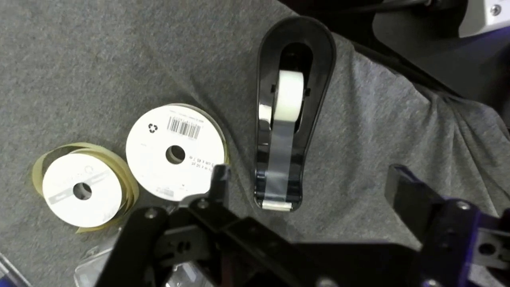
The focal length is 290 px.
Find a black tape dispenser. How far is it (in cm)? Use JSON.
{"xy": [312, 107], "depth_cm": 25.9}
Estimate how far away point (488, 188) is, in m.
0.324
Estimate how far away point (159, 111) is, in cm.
29.0
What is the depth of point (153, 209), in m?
0.107
